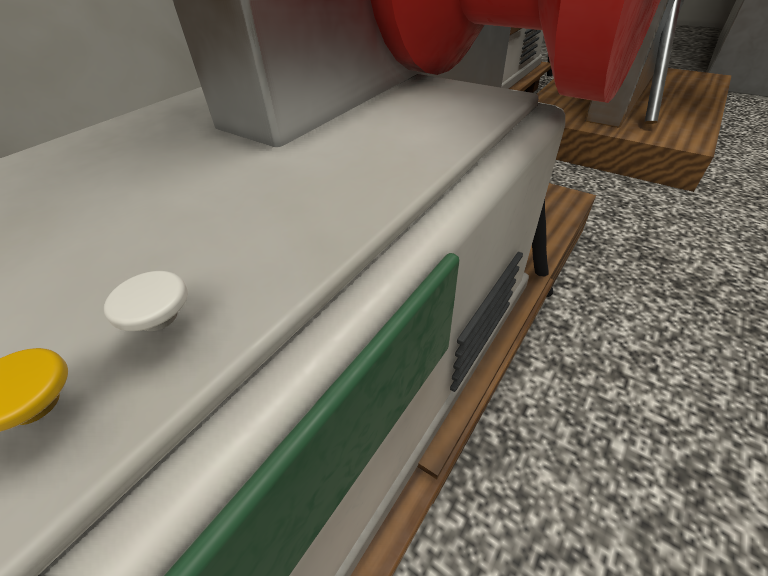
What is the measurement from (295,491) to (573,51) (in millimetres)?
610

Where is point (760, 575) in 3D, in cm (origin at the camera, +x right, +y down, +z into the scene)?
(67.2, 51.3, 70.9)

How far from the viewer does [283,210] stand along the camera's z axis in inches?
18.07

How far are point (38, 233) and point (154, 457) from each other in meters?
0.339

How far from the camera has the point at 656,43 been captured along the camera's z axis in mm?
1625

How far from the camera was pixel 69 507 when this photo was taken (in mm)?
237

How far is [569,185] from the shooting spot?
1.679 m

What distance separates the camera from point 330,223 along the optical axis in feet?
1.434

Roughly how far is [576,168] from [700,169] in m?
0.444

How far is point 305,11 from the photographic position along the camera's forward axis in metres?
0.529

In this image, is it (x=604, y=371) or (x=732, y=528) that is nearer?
(x=732, y=528)

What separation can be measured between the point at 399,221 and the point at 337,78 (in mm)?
326

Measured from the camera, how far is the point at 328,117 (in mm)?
639

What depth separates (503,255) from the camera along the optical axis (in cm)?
71.0

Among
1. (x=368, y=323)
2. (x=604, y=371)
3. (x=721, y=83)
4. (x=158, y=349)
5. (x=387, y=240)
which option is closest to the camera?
(x=158, y=349)

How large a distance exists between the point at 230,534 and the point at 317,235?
27.3cm

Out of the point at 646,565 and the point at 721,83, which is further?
the point at 721,83

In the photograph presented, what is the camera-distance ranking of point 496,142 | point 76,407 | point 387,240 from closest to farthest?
point 76,407
point 387,240
point 496,142

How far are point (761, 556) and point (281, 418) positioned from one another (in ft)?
3.159

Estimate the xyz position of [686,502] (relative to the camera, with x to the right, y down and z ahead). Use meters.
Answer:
(0.607, 0.431, 0.798)

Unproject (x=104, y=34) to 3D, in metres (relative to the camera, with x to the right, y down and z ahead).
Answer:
(-1.300, -1.179, 1.847)

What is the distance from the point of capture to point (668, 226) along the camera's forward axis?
1451mm

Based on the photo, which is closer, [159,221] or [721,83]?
[159,221]
